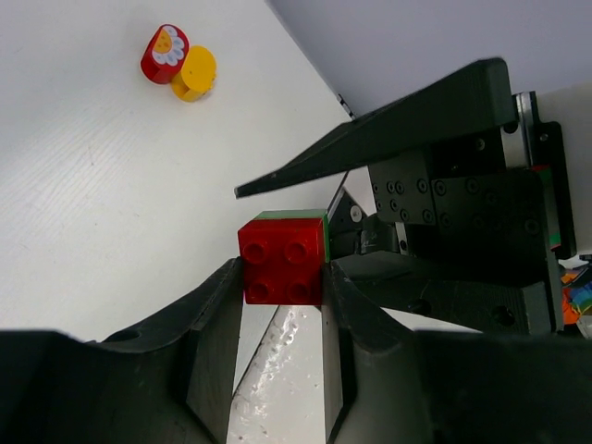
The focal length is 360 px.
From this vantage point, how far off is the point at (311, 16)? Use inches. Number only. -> 23.7
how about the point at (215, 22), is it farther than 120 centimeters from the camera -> No.
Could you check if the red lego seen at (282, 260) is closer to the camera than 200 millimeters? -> Yes.
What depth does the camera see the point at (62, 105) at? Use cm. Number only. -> 35.8
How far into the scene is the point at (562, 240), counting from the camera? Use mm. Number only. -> 125
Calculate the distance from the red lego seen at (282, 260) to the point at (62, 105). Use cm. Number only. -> 34.4
